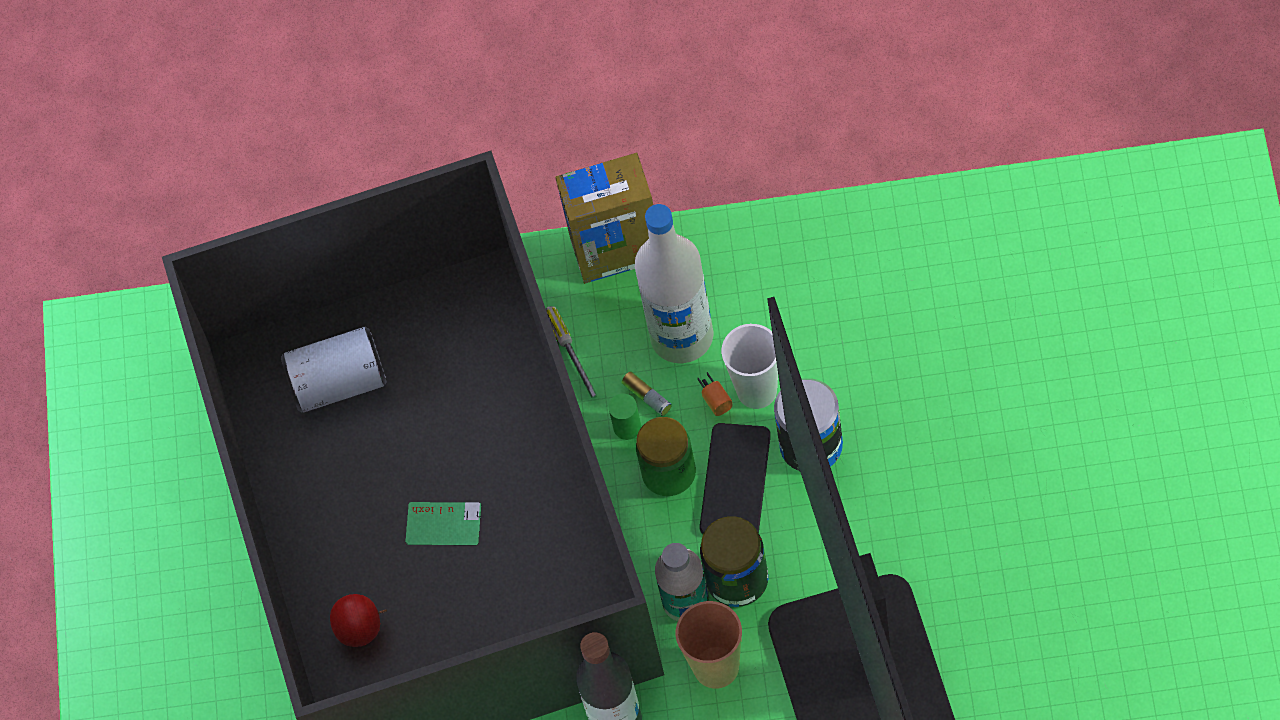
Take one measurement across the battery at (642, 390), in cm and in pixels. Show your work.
Actual span ≈ 6.8 cm
Endpoints: (625, 376), (668, 411)
Span in pixels = √((668 - 625)² + (411 - 376)²) = 55 px
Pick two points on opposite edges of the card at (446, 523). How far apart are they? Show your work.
Actual span ≈ 8.5 cm
Endpoints: (407, 523), (479, 523)
Span in pixels = 479 - 407 = 72 px
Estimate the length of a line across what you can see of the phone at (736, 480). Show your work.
Actual span ≈ 6.8 cm
Endpoints: (706, 477), (764, 484)
Span in pixels = √((764 - 706)² + (484 - 477)²) = 58 px
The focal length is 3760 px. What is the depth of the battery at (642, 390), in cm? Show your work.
Distance from the camera = focal length × actual span / span in pixels = 3760 × 6.8 / 55 = 464.9 cm
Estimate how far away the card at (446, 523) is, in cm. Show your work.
Distance from the camera = focal length × actual span / span in pixels = 3760 × 8.5 / 72 = 443.9 cm
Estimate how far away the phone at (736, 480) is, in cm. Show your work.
Distance from the camera = focal length × actual span / span in pixels = 3760 × 6.8 / 58 = 440.8 cm
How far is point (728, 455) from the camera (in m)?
4.393
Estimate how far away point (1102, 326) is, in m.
4.429
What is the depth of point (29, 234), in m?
5.391
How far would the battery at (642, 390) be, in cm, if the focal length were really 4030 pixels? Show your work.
Distance from the camera = focal length × actual span / span in pixels = 4030 × 6.8 / 55 = 498.3 cm
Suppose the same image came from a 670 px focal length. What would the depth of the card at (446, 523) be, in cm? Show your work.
Distance from the camera = focal length × actual span / span in pixels = 670 × 8.5 / 72 = 79.1 cm
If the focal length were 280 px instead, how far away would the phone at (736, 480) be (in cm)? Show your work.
Distance from the camera = focal length × actual span / span in pixels = 280 × 6.8 / 58 = 32.8 cm
